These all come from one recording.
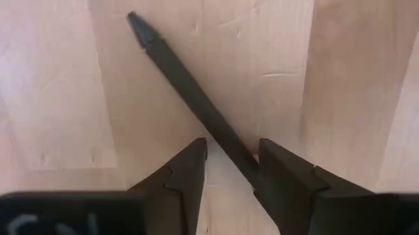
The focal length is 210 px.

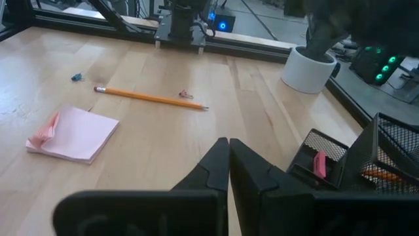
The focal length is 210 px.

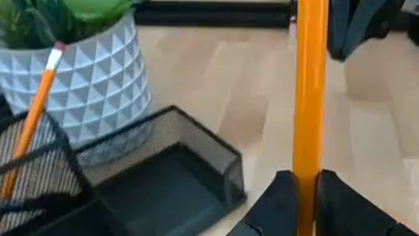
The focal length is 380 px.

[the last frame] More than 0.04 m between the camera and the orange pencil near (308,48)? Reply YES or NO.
YES
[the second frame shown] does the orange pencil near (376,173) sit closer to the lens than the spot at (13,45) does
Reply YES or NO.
YES
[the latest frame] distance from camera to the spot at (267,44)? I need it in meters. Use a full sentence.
The distance from the camera to the spot at (267,44) is 0.585 m.
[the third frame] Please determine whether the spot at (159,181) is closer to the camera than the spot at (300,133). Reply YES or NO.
NO
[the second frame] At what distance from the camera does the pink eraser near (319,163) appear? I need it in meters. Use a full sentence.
Seen from the camera, the pink eraser near (319,163) lies at a depth of 0.285 m.
